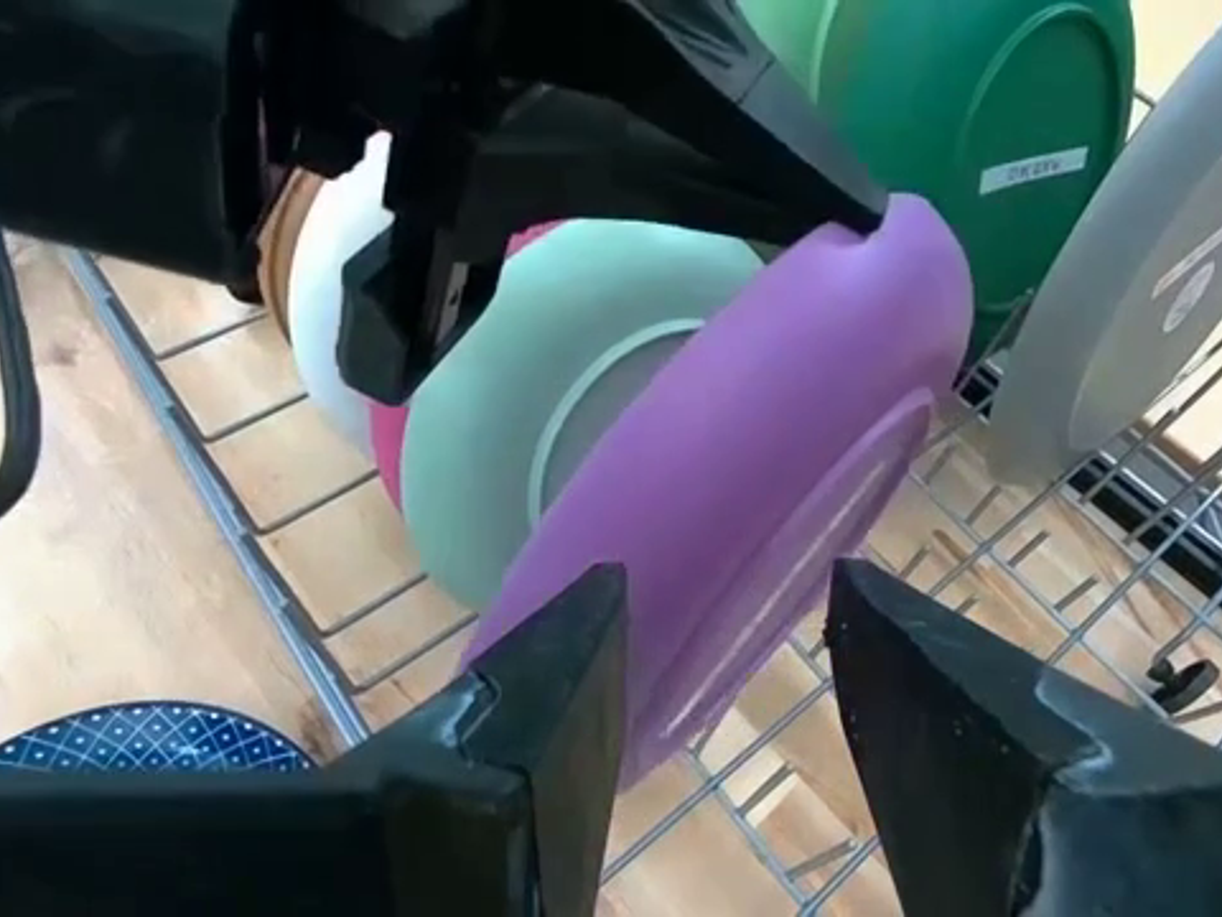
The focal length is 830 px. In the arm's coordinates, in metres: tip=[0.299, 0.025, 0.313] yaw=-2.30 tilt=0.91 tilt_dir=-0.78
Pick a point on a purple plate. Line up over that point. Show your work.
Purple plate: at (726, 520)
Going straight down, the gripper lands at: (641, 850)
Error right in the picture ≈ 0.001 m
Error up in the picture ≈ 0.020 m
Picture right, in the arm's axes = (cos(yaw), sin(yaw)) = (cos(-2.30), sin(-2.30)) = (-0.666, -0.746)
Picture up, in the arm's axes = (-sin(yaw), cos(yaw)) = (0.746, -0.666)
Move = error right × picture right + error up × picture up = 0.001 × (-0.666, -0.746) + 0.020 × (0.746, -0.666) = (0.014, -0.014) m
Goal = tip + move = (0.299, 0.025) + (0.014, -0.014) = (0.313, 0.011) m
Length of the move = √(0.014² + (-0.014)²) = 0.01980 m
Lined up before the move (within 0.02 m)? 0.01980 < 0.02, so yes
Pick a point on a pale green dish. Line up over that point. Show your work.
Pale green dish: at (538, 383)
Going straight down, the gripper lands at: (641, 850)
Error right in the picture ≈ -0.046 m
Error up in the picture ≈ 0.133 m
Picture right, in the arm's axes = (cos(yaw), sin(yaw)) = (cos(-2.30), sin(-2.30)) = (-0.666, -0.746)
Picture up, in the arm's axes = (-sin(yaw), cos(yaw)) = (0.746, -0.666)
Move = error right × picture right + error up × picture up = -0.046 × (-0.666, -0.746) + 0.133 × (0.746, -0.666) = (0.130, -0.054) m
Goal = tip + move = (0.299, 0.025) + (0.130, -0.054) = (0.429, -0.029) m
Length of the move = √(0.130² + (-0.054)²) = 0.141 m
Lined up before the move (within 0.02 m)? 0.141 ≥ 0.02, so no
